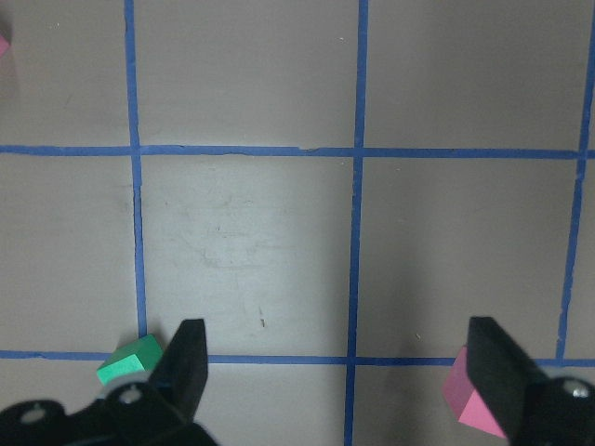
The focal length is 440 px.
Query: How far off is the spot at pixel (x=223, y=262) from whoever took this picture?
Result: Approximately 0.483 metres.
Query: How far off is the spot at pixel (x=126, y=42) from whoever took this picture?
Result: Approximately 0.447 metres.
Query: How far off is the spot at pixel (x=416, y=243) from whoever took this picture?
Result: Approximately 0.478 metres.
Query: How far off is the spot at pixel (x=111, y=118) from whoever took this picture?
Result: Approximately 0.459 metres.
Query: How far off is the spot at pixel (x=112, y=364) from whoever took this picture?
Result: Approximately 0.451 metres.
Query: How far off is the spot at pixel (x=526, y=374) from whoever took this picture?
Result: Approximately 0.108 metres.
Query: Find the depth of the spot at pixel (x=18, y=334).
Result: Close to 0.497 metres.
